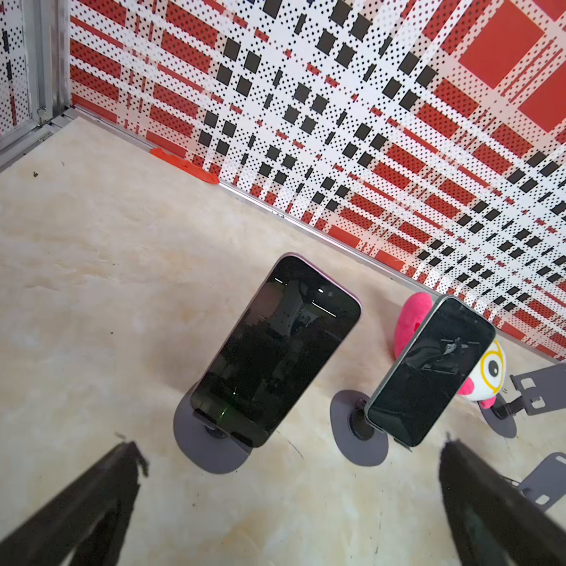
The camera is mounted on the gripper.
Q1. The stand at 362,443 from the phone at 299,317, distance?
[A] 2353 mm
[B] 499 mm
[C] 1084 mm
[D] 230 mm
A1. [D] 230 mm

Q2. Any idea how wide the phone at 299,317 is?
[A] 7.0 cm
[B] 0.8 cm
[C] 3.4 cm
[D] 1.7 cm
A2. [A] 7.0 cm

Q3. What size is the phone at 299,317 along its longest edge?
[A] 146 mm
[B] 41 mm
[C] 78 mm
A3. [A] 146 mm

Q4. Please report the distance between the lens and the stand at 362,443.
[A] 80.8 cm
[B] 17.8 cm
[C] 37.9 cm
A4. [C] 37.9 cm

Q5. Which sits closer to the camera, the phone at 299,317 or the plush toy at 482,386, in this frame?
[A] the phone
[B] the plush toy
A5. [A] the phone

